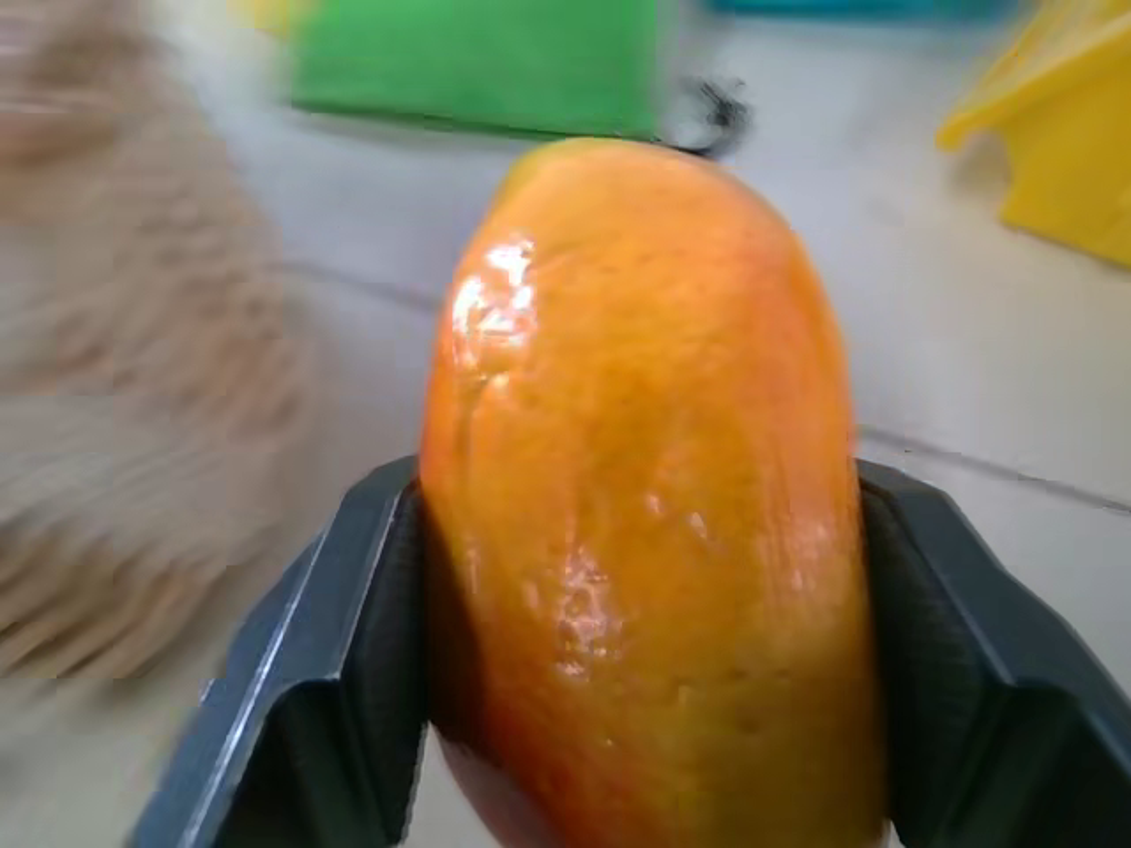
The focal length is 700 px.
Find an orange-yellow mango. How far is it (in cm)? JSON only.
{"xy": [645, 479], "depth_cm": 6.3}
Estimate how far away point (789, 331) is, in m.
0.070
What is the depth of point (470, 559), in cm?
6.7
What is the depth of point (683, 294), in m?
0.069
